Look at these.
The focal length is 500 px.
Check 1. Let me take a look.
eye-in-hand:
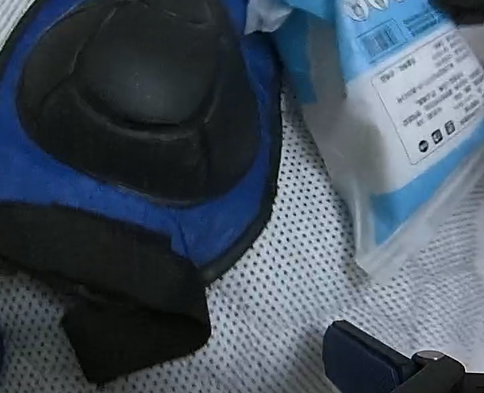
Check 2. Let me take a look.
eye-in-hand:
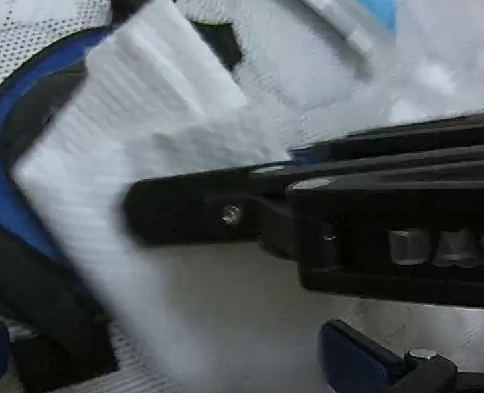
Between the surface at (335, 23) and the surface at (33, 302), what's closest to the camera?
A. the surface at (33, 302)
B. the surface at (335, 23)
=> A. the surface at (33, 302)
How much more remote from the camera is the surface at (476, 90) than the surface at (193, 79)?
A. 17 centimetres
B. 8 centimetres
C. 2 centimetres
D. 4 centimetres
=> A. 17 centimetres
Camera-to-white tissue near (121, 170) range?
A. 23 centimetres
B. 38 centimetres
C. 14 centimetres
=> C. 14 centimetres
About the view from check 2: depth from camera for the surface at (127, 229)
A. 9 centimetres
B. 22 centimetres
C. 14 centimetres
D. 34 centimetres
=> C. 14 centimetres
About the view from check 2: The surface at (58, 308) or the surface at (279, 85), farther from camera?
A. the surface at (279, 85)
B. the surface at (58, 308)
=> A. the surface at (279, 85)
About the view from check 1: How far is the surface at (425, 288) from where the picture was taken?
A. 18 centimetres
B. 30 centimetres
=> A. 18 centimetres
